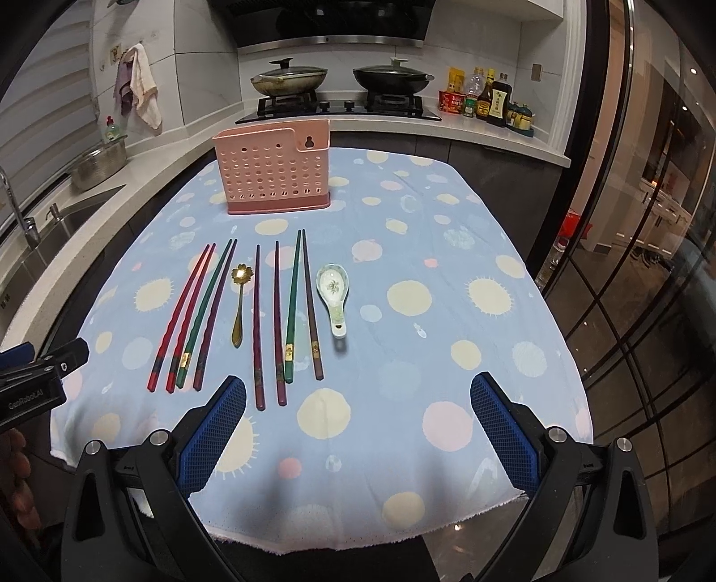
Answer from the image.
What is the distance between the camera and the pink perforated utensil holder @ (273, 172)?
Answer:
388 mm.
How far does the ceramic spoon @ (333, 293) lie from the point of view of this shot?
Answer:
311 mm.
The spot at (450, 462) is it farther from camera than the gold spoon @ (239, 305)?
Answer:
No.
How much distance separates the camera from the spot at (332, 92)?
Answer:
1085 mm.
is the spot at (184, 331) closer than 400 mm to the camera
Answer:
Yes.
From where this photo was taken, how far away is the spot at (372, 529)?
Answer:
154 mm.
